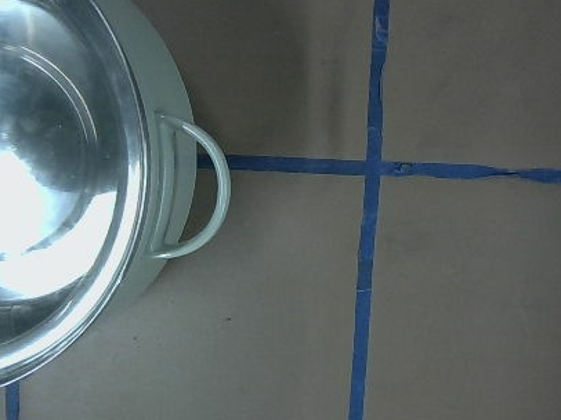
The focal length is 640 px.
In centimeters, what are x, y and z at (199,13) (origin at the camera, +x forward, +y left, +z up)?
(41.6, 5.2, 12.7)

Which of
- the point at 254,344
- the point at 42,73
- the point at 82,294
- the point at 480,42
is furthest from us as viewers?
the point at 254,344

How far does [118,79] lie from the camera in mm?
298

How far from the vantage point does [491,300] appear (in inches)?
17.05

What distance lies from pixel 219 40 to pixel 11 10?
0.411 feet

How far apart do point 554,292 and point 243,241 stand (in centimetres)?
21.5

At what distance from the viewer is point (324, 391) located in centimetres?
44.6

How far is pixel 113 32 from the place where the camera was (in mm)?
293

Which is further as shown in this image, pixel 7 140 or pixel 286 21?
pixel 286 21

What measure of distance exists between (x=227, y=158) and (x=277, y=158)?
1.31 inches

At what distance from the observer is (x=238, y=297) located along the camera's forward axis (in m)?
0.440

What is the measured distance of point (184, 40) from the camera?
16.49 inches

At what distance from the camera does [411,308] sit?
17.16 inches

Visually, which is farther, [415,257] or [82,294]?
[415,257]

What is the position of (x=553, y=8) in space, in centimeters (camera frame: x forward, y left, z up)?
(40.7, -17.4, 12.9)

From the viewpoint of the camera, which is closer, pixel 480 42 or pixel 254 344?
pixel 480 42

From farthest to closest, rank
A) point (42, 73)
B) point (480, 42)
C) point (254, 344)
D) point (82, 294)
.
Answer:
1. point (254, 344)
2. point (480, 42)
3. point (42, 73)
4. point (82, 294)

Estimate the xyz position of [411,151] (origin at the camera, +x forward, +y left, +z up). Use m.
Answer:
(0.422, -0.086, 0.039)

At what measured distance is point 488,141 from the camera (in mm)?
419

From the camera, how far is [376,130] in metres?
0.421

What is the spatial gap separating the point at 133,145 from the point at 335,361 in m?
0.223

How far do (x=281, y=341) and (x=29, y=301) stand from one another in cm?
16.8

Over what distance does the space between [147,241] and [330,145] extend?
0.522 feet
